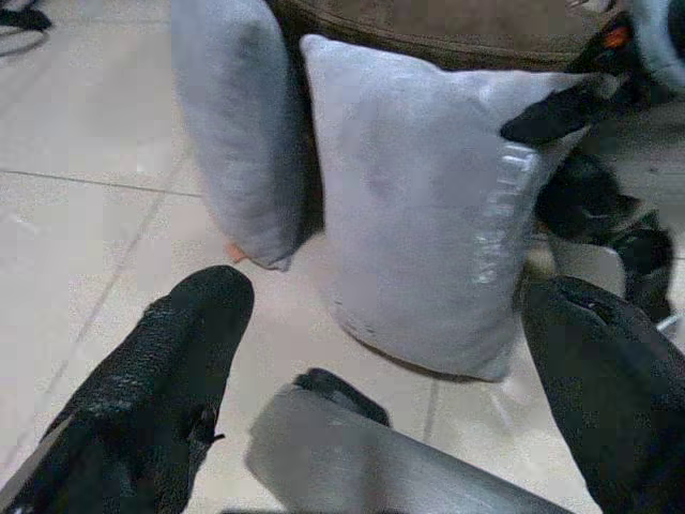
Which one is more distant from the lens: the surface at x=452, y=410 or the surface at x=99, y=329?
The surface at x=99, y=329
Identify whichever of the surface at x=137, y=296 and the surface at x=200, y=61 lies farther from the camera.
The surface at x=137, y=296
Let me know the depth of the surface at x=581, y=169.
~14.4 inches
From the surface at x=452, y=410, how far is the surface at x=264, y=184?
~15.3 inches
What is the true 3D distance from the surface at x=137, y=296 to the surface at x=581, y=169?
~26.3 inches
What depth does the camera see the surface at x=356, y=333 at?
~23.8 inches
Next, the distance between the surface at x=356, y=333 and the surface at x=200, y=61.
~15.2 inches
